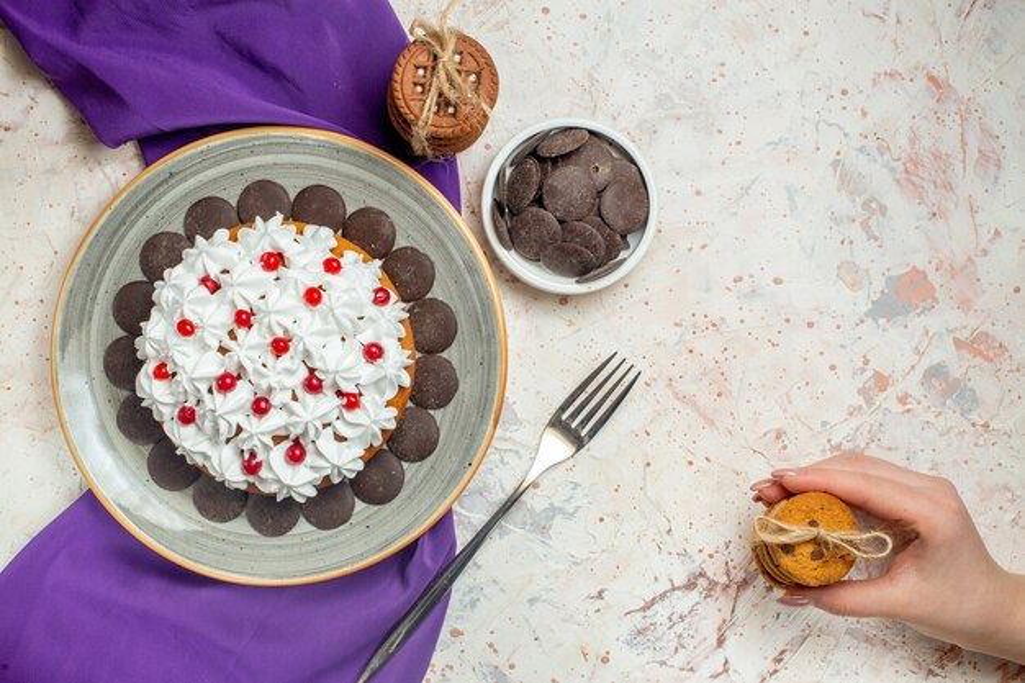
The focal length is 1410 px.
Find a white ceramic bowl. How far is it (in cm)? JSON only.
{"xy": [537, 269], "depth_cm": 66.9}
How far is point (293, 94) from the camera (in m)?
0.66
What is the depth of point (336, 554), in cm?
64.4
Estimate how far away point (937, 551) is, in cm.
64.4
